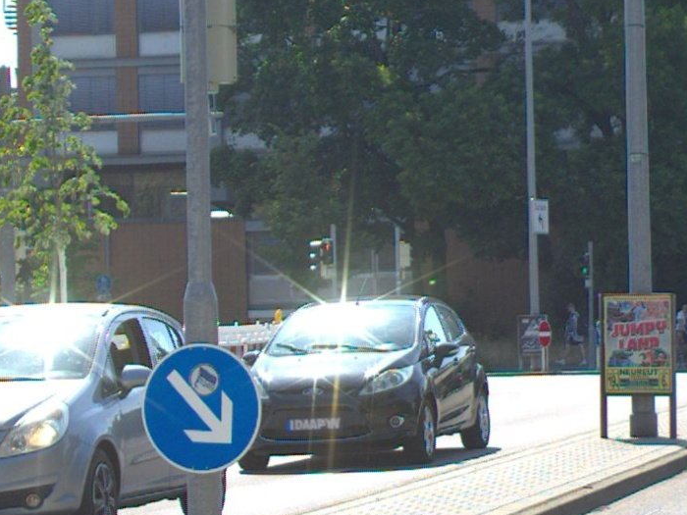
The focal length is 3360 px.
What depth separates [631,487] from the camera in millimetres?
22801

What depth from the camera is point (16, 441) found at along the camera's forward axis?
19062 millimetres

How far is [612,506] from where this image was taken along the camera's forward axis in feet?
72.0

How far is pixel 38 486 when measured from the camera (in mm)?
19133
